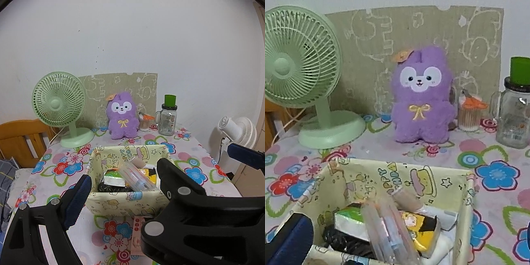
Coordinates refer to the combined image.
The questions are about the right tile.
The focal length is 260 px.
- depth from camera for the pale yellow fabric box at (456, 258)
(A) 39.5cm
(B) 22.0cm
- B
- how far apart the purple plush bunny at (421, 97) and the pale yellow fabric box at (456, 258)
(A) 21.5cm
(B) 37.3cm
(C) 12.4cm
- B
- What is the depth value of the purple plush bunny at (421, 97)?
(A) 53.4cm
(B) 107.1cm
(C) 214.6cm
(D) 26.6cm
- A
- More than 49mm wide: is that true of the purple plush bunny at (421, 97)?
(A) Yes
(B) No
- A
